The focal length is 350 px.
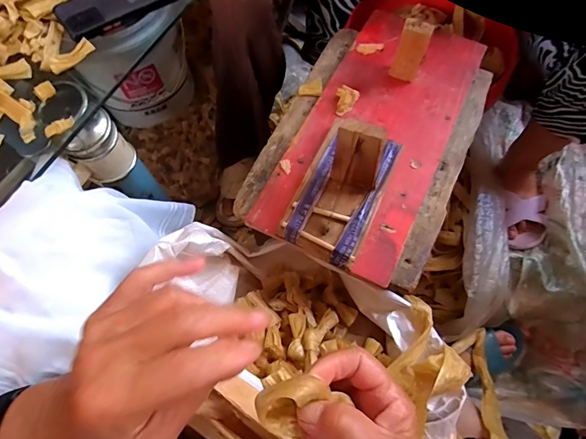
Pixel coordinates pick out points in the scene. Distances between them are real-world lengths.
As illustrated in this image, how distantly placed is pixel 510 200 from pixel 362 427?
0.658m

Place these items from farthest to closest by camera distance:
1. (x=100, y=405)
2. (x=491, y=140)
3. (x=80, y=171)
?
(x=491, y=140)
(x=80, y=171)
(x=100, y=405)

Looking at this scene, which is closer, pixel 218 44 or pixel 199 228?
pixel 199 228

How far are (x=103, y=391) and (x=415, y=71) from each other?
0.454 metres

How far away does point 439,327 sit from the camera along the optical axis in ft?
2.165

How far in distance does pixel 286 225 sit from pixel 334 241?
0.172 feet

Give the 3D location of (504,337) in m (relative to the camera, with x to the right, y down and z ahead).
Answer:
(0.400, 0.222, 0.670)

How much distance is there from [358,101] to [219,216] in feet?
1.613

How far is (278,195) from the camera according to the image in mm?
403

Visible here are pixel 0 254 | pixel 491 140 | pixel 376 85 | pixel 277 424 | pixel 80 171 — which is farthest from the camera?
pixel 491 140

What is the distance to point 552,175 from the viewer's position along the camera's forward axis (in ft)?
2.301

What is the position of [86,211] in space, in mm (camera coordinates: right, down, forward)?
(-219, -8, 377)

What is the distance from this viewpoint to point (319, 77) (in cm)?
47.7

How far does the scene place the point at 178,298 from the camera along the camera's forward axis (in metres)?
0.197

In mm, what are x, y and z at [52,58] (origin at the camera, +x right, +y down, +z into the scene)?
(-311, -209, 459)

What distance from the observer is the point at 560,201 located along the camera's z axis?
25.90 inches

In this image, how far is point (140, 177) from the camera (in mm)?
607

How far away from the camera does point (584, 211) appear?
66.5 centimetres

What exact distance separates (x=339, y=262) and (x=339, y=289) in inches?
4.91

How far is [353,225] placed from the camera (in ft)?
1.193

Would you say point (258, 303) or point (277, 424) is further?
point (258, 303)

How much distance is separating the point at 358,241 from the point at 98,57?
613mm
